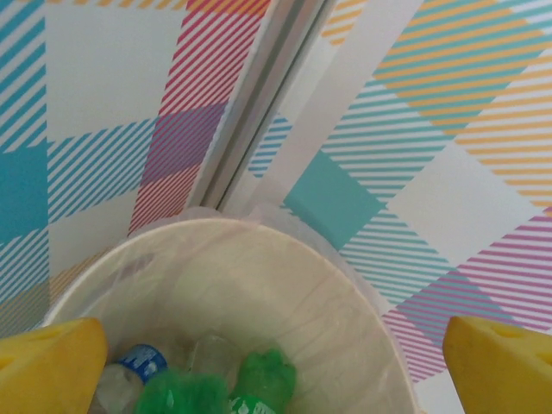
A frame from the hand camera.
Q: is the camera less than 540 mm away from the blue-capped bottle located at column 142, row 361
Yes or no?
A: Yes.
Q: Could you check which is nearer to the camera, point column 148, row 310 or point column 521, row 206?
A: Point column 521, row 206.
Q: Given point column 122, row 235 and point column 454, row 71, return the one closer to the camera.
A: Point column 454, row 71.
